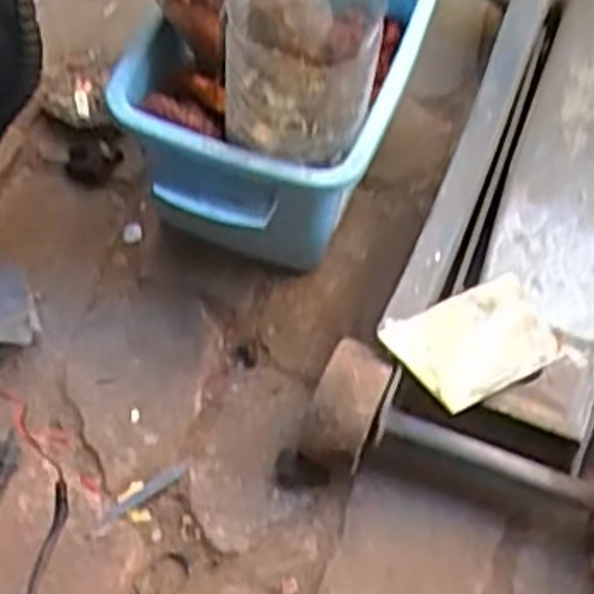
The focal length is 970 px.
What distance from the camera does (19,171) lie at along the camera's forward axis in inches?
33.67

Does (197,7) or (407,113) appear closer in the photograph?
(197,7)

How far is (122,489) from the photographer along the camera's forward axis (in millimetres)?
724

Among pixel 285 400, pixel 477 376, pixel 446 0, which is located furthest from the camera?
pixel 446 0

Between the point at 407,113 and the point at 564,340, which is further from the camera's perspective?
the point at 407,113

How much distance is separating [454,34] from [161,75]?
36.5 centimetres

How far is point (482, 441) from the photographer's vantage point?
2.287 feet

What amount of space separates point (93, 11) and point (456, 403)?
1.643 ft

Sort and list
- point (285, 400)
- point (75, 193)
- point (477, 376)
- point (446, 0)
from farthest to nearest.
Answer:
point (446, 0) → point (75, 193) → point (285, 400) → point (477, 376)

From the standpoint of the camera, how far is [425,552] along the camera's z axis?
2.289 feet

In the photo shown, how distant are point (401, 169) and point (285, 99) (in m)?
0.26

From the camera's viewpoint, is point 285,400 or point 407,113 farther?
point 407,113

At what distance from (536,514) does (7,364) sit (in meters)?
0.41

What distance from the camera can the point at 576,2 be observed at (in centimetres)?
80.9

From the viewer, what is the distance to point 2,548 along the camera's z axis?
70.1cm

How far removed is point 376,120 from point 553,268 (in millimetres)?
178

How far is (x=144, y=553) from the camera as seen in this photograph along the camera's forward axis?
2.338 ft

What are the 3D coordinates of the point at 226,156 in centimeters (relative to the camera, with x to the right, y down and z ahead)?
(-4.9, -9.8, 67.5)

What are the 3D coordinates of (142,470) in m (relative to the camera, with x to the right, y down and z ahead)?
(-0.112, 0.126, 0.734)

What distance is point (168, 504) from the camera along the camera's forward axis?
0.72m

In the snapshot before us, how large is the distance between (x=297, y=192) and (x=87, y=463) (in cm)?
25.6

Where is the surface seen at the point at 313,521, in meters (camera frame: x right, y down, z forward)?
(0.013, 0.162, 0.719)

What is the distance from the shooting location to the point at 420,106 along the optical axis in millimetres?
905
